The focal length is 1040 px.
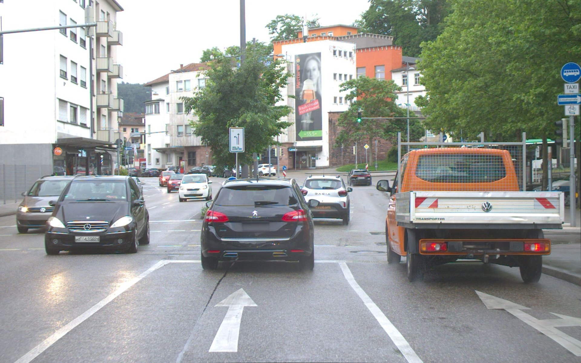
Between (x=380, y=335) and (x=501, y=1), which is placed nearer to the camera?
(x=380, y=335)

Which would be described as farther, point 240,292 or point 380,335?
point 240,292

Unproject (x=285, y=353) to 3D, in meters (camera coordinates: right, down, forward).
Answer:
(-0.03, 1.45, 8.63)

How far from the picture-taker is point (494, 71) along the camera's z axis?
4670 cm

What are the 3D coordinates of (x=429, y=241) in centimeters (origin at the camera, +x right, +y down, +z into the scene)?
(184, 82, 1357)

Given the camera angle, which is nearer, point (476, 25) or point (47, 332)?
point (47, 332)

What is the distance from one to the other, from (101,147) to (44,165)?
12.8 m

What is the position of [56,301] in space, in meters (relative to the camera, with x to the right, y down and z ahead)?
(-2.75, 1.46, 12.29)

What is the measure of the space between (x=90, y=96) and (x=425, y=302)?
65.2m

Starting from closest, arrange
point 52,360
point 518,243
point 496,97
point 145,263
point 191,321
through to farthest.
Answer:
1. point 52,360
2. point 191,321
3. point 518,243
4. point 145,263
5. point 496,97

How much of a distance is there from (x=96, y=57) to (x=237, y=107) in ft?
142

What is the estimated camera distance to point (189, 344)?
9030mm

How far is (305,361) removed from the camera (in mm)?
8304

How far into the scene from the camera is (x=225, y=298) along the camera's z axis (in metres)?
12.4

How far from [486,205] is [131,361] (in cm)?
613

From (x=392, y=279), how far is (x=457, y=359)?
6369 millimetres

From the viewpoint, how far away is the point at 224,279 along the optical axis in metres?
14.7

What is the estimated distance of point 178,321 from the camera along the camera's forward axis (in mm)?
10450

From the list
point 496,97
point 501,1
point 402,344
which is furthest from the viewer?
point 501,1

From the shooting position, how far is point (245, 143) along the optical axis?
115 feet

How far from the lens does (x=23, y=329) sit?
9.85 m

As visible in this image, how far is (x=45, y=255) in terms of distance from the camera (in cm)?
2052

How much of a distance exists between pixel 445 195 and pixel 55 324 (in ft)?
22.5
